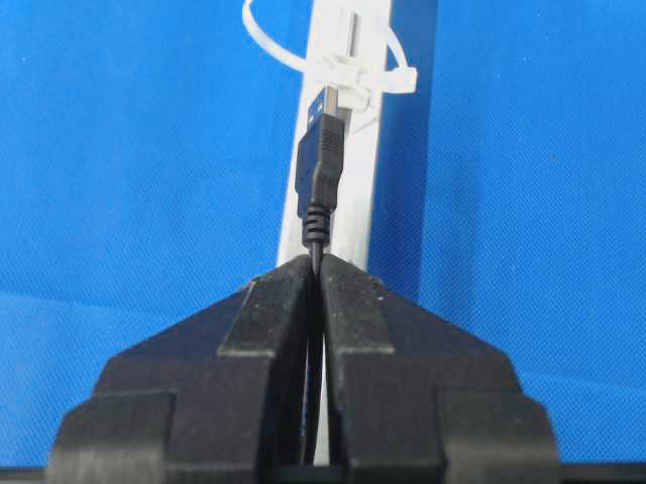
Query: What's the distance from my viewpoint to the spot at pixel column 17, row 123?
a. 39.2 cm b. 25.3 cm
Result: b. 25.3 cm
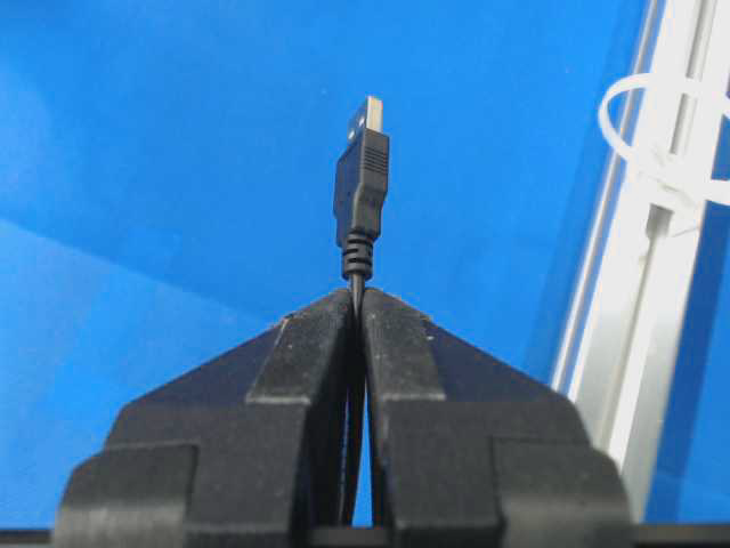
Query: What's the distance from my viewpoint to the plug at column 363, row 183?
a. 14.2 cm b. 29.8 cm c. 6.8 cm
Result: a. 14.2 cm
